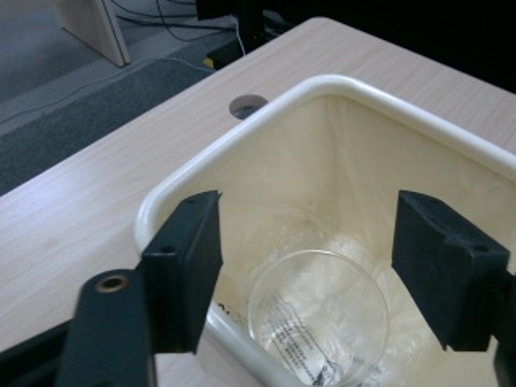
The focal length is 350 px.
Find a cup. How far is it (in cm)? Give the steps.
Location: (318, 313)
Edges: (267, 268), (377, 365)
Span in the image = √((377 - 267)² + (365 - 268)²) = 147 px
Actual span ≈ 10.7 cm
Distance from the camera = focal length × actual span / span in the image = 350 × 10.7 / 147 = 25.5 cm
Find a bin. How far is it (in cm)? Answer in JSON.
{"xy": [308, 168], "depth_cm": 24.8}
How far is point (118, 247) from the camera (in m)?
0.30
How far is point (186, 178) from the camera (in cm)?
15.9
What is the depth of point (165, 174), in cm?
36.0
